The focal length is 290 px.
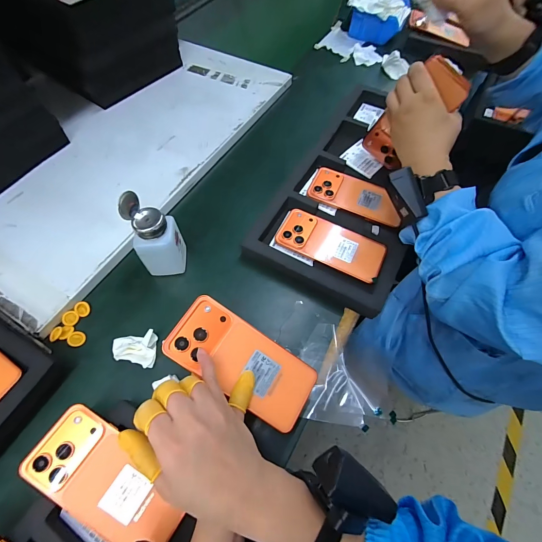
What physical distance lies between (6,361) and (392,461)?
42.72 inches

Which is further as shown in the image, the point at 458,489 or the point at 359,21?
the point at 458,489

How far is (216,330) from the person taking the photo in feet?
1.04

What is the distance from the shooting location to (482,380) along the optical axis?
487 millimetres

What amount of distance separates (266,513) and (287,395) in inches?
4.33

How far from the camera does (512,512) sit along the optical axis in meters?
0.84

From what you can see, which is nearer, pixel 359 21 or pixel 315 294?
pixel 315 294

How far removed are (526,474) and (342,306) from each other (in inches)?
40.14

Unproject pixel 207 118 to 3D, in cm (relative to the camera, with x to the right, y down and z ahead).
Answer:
(-12.8, -30.6, 59.4)

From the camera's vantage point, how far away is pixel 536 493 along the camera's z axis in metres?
0.89

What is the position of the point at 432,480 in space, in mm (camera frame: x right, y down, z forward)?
(515, 667, 913)

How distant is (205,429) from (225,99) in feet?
2.06

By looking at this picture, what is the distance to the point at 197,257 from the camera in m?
0.46

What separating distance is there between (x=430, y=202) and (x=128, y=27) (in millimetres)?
628

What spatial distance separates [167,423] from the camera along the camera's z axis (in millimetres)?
220

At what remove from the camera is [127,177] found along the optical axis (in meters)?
0.51

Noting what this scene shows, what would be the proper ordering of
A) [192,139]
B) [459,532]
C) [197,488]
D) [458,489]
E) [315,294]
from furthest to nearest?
[458,489] → [192,139] → [315,294] → [459,532] → [197,488]

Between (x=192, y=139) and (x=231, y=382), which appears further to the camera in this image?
(x=192, y=139)

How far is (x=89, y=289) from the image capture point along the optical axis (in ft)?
1.35

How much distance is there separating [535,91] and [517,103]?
2.9 cm

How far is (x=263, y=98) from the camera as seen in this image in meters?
0.62

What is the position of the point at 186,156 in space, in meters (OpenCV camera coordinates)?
(-0.154, -0.208, 0.535)

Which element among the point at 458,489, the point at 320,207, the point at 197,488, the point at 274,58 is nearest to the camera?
the point at 197,488
